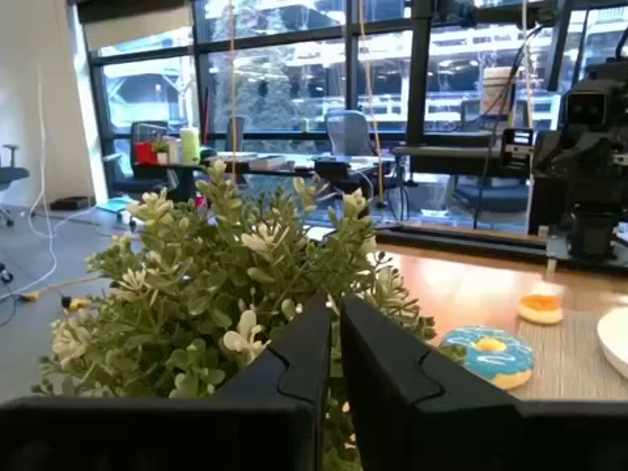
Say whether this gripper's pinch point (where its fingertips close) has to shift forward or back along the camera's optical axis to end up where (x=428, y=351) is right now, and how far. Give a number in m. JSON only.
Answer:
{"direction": "back", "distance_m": 0.037}

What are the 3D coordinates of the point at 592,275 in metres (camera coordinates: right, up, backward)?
(0.431, -0.062, -0.668)

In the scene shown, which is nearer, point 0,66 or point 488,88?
point 488,88

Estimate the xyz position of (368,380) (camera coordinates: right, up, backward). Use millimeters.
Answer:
(10, -27, -79)

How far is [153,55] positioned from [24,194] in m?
2.10

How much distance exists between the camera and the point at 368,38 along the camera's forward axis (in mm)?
3368

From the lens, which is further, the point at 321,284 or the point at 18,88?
the point at 18,88

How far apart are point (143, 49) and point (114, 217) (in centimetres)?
185.6

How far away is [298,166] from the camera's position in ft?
7.41

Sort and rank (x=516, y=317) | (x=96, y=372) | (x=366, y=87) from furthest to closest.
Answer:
(x=366, y=87)
(x=516, y=317)
(x=96, y=372)

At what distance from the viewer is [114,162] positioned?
15.714 feet

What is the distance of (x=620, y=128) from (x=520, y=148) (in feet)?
0.38

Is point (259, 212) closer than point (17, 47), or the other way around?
point (259, 212)

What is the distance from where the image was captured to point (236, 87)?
12.154 feet

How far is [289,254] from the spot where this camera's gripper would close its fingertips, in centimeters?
6.9

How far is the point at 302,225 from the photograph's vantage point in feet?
0.62

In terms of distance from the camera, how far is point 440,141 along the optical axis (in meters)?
1.20

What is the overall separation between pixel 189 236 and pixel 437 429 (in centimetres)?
14.7

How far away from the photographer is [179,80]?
4.14 metres

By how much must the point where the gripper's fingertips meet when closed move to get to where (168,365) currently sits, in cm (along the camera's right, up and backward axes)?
(-6.0, -2.9, -4.6)

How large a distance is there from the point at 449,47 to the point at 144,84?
2999 mm

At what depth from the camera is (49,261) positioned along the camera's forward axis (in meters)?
3.39

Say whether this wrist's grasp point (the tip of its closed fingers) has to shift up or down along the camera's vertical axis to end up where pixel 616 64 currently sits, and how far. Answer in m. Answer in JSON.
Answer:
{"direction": "up", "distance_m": 0.245}

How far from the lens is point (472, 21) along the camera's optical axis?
1.22 m

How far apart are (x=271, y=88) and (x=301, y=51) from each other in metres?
0.40

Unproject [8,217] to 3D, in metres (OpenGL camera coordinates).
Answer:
(-3.179, 0.183, -4.245)

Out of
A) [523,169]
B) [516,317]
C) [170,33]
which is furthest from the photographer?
[170,33]
